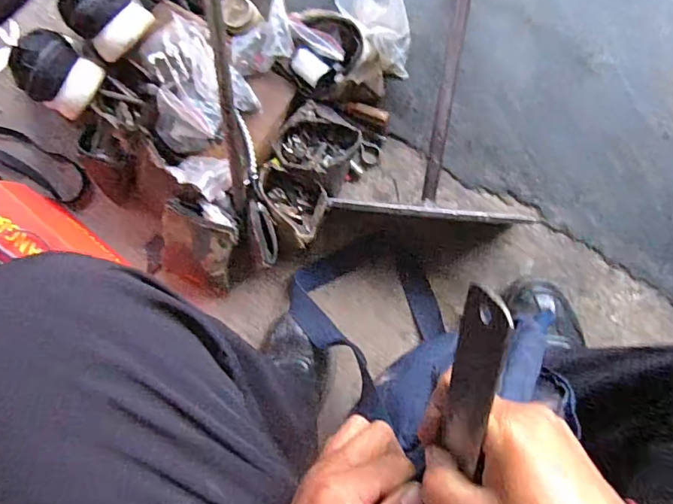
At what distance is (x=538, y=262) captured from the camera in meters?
0.66

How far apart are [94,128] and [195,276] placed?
0.23m

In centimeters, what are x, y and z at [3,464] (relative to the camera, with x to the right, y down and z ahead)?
(-19.1, 12.0, 30.1)

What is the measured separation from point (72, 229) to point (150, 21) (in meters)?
0.29

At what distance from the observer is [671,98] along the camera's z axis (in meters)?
0.63

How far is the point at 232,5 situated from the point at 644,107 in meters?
0.55

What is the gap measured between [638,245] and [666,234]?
37 mm

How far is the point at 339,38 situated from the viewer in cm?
59.9

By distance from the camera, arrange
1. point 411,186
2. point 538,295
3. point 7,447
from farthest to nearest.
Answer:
point 411,186
point 538,295
point 7,447

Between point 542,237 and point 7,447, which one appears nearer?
point 7,447

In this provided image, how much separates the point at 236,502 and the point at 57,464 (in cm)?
10.9

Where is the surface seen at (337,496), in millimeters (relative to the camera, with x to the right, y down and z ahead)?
(0, 135, 296)

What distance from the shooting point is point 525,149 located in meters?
0.66

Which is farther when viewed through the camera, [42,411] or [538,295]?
[538,295]

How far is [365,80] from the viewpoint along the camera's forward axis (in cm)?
64.4

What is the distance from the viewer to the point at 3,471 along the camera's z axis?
30.1 centimetres

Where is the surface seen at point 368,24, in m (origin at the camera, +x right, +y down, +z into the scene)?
(0.041, -0.291, 0.611)

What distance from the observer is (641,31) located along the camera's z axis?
2.063ft

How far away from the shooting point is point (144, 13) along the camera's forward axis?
1.989 feet

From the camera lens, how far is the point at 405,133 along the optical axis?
69.1 cm

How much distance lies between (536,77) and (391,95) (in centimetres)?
19.7

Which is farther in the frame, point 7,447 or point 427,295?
point 427,295

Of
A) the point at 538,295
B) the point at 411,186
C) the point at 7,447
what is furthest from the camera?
the point at 411,186
